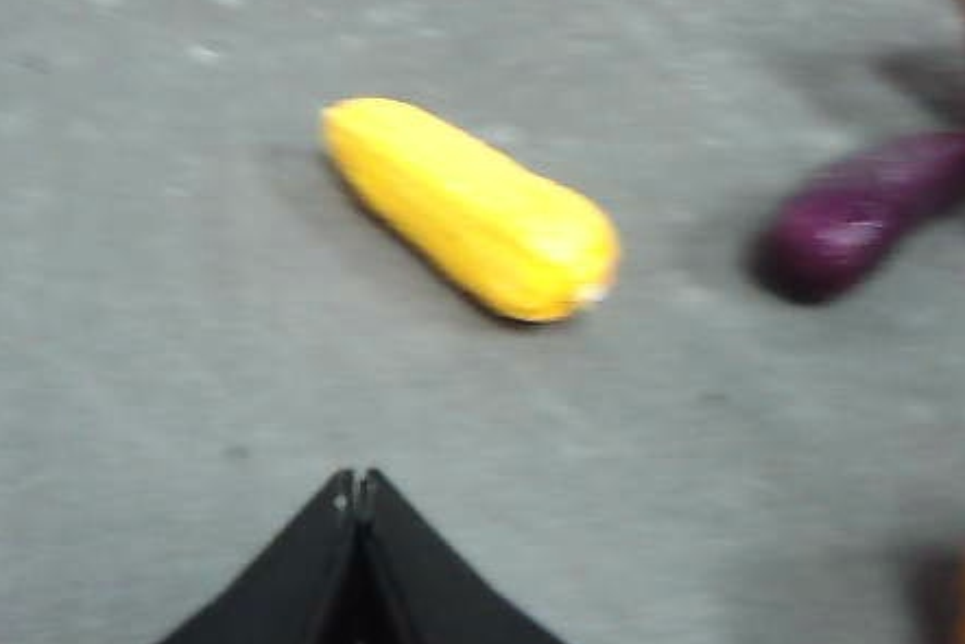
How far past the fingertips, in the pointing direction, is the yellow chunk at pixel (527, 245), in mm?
around 172 mm

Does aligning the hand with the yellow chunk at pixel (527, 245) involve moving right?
yes

